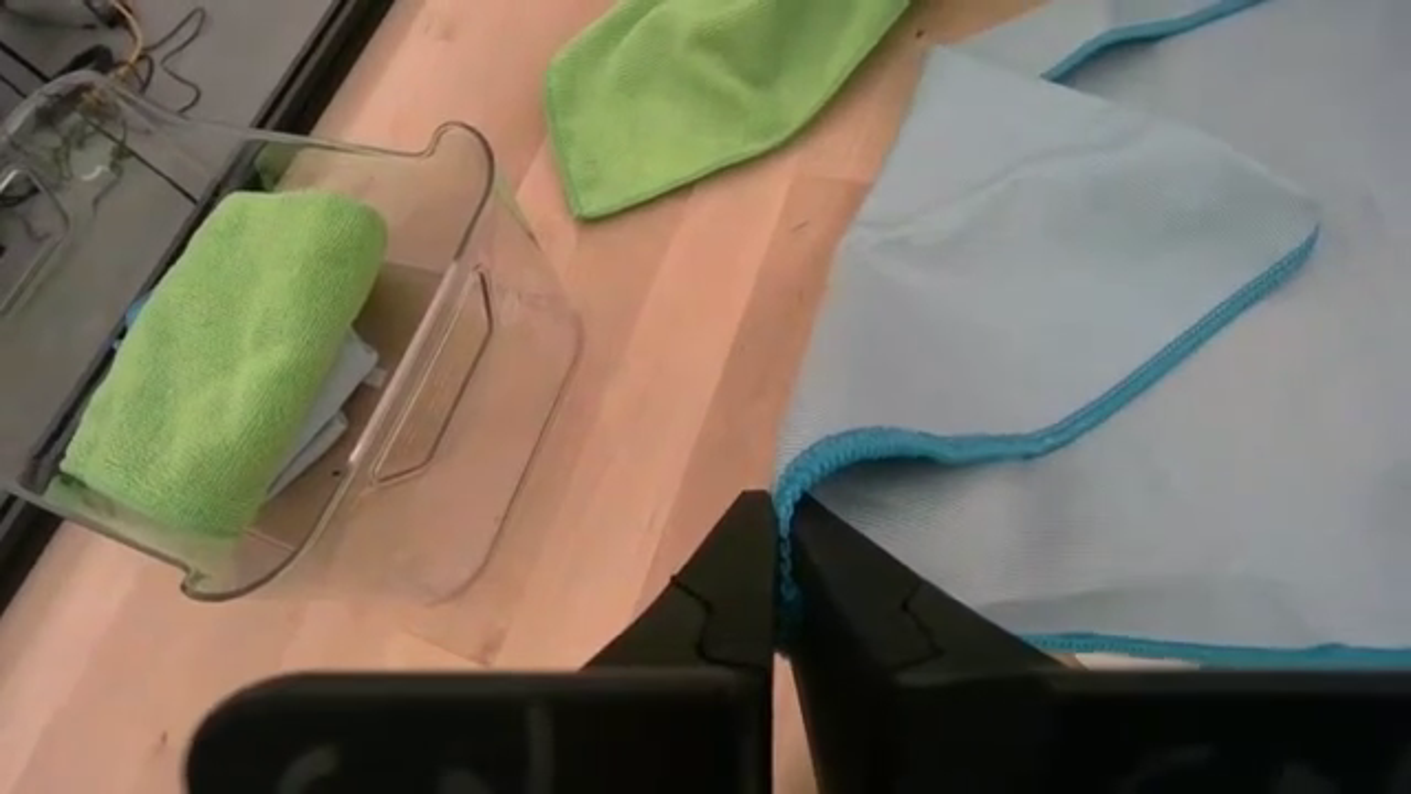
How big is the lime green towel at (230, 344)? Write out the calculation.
Actual size ≈ 14.5 cm
Edges: (144, 514), (308, 192)
Size in the image = √((308 - 144)² + (514 - 192)²) = 361 px
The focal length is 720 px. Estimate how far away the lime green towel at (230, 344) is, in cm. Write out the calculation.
Distance = focal length · actual size / size in the image = 720 · 14.5 / 361 = 28.9 cm
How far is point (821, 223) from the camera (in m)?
0.32
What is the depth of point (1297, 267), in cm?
26.2
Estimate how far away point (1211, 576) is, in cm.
22.7
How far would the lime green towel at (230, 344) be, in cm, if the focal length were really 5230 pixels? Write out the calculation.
Distance = focal length · actual size / size in the image = 5230 · 14.5 / 361 = 210.1 cm
